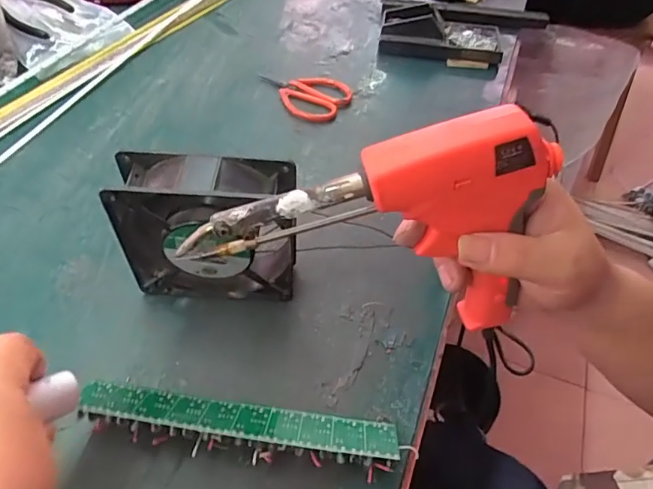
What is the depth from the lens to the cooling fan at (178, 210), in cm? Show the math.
Edges: (100, 191), (291, 189)
True size parallel to the image plane ≈ 13.7 cm
Size in the image = sqrt((291 - 100)^2 + (191 - 189)^2) = 191 px
Focal length ≈ 500 px
Depth = focal length * true size / size in the image = 500 * 13.7 / 191 = 35.9 cm
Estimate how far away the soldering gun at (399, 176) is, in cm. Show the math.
Edges: (182, 243), (507, 321)
True size parallel to the image plane ≈ 18.4 cm
Size in the image = sqrt((507 - 182)^2 + (321 - 243)^2) = 334 px
Depth = focal length * true size / size in the image = 500 * 18.4 / 334 = 27.5 cm
